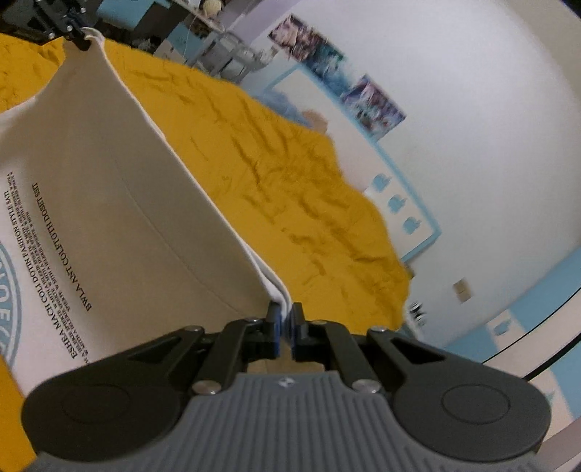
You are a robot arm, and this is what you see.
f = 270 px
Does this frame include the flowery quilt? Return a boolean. false
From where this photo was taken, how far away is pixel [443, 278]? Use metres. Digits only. 1.59
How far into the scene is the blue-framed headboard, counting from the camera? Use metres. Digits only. 1.59
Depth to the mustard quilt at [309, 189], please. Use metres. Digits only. 1.21
